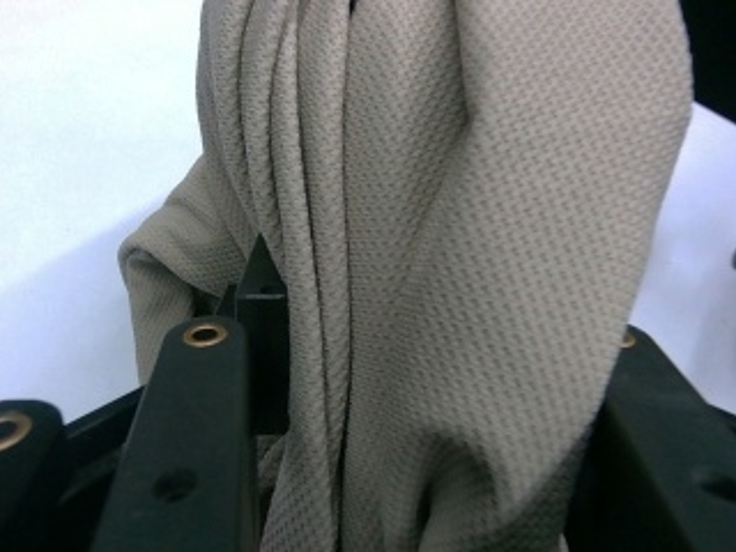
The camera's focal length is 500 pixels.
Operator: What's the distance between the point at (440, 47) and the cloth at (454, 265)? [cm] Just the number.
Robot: 3.1
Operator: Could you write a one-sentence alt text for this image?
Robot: A close-up from a gripper's camera shows folds of textured grey-beige material between black jaws, with a white surface behind.
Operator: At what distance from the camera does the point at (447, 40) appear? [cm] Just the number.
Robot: 6.9
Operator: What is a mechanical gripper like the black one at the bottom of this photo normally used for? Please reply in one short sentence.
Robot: It is normally used for grasping, holding and moving objects.
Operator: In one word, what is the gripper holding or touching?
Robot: Fabric
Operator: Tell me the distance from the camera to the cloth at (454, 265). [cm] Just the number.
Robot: 6.2
